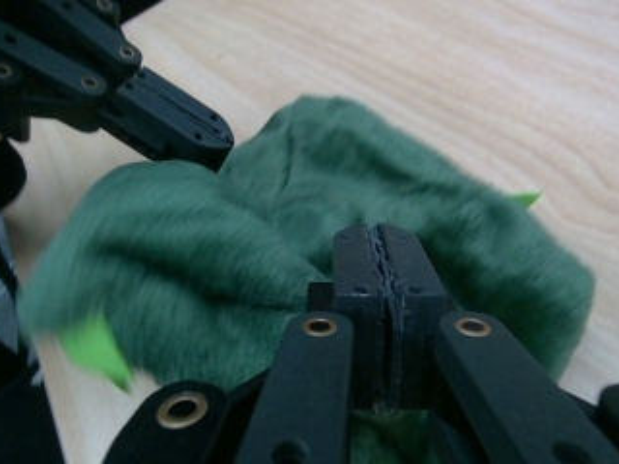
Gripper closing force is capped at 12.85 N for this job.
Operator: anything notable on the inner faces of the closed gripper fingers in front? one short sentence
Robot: The black fingers have a rough, ragged-looking seam where they meet.
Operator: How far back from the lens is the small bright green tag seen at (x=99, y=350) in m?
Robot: 0.100 metres.
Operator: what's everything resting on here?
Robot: Light wood-grain tabletop
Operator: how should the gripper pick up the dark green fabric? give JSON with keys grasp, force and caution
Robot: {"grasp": "pinch a raised fold between the fingertips", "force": "light to moderate", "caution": "lift slowly so it doesn't snag or slip"}
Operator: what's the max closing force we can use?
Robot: 12.85 N
